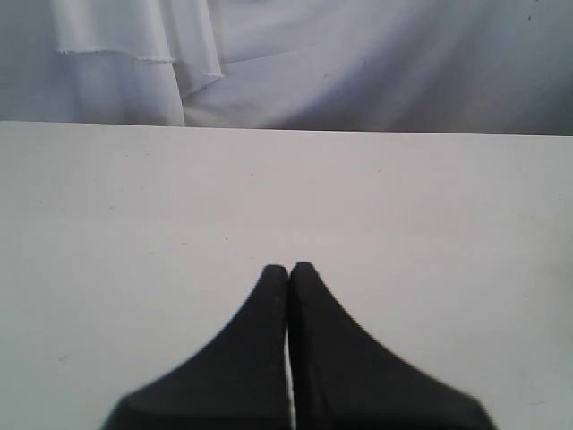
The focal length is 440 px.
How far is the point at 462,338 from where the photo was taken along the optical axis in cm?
34.2

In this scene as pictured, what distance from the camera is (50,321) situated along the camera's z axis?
0.36 metres

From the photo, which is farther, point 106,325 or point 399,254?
point 399,254

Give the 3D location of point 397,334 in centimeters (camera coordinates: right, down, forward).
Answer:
(8.8, 10.8, 34.5)

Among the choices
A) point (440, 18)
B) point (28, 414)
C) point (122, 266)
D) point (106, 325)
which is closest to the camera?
point (28, 414)

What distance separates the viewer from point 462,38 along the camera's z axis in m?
0.79

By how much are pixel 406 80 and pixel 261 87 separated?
27.9cm

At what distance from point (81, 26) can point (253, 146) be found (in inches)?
16.88

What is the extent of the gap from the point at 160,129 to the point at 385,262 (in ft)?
1.41

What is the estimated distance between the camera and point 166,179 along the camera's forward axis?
1.814 ft

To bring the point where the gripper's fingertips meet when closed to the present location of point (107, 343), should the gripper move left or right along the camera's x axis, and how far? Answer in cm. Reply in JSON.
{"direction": "left", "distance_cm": 13.7}

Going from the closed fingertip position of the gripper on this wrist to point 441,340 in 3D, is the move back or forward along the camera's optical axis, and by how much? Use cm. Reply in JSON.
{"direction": "forward", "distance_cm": 22.0}

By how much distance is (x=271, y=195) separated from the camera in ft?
1.70

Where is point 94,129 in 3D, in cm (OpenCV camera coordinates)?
(-29.5, -10.2, 68.8)

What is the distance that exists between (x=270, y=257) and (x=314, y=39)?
20.89 inches

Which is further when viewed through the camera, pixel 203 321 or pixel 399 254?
pixel 399 254

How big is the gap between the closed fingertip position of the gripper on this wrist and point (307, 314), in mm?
33

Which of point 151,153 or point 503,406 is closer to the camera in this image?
point 503,406

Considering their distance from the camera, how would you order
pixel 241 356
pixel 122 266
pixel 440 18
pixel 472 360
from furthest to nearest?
pixel 440 18 → pixel 122 266 → pixel 472 360 → pixel 241 356

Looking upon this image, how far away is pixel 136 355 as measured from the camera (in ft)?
1.08

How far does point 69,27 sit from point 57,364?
667mm

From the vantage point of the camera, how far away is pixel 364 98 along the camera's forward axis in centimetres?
86.0

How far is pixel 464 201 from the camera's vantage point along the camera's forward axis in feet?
1.67

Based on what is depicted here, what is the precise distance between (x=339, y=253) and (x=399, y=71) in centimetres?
52.0

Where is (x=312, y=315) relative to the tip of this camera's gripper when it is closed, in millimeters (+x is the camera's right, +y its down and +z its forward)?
(4, -8, -32)

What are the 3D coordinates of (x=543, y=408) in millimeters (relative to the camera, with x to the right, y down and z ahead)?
(171, 141, 293)

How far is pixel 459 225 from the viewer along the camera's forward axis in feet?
1.53
